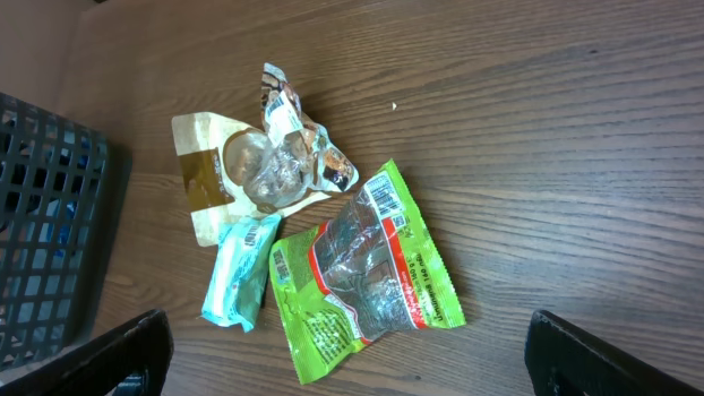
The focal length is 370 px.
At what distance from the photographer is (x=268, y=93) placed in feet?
1.253

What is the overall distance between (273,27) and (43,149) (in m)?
0.355

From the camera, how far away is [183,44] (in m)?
0.591

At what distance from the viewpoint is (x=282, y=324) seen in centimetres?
39.0

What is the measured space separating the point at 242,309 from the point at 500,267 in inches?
10.15

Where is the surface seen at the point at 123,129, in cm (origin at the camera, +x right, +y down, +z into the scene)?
(-40.5, -12.2, 64.0)

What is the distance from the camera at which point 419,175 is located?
34.2cm

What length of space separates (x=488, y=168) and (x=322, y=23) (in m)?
0.273

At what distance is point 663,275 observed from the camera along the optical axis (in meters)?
0.243

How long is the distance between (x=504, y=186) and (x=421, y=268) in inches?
3.82

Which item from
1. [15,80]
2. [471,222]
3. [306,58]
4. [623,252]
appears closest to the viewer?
[623,252]

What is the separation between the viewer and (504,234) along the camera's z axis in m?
0.296

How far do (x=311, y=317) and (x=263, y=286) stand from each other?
0.294 feet

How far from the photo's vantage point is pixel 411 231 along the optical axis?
0.303 metres

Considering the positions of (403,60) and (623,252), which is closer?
(623,252)

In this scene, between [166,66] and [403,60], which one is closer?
[403,60]

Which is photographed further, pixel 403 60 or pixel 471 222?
pixel 403 60

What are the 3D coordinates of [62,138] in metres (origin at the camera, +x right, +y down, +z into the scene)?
(-0.407, -0.084, 0.504)

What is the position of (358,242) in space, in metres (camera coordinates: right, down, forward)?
(0.005, 0.039, 0.319)

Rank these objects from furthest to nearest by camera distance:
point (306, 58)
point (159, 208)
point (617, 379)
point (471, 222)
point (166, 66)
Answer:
point (166, 66), point (159, 208), point (306, 58), point (471, 222), point (617, 379)

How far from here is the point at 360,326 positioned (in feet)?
1.033

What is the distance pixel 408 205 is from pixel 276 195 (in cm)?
14.8

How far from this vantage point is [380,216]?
31.8 centimetres
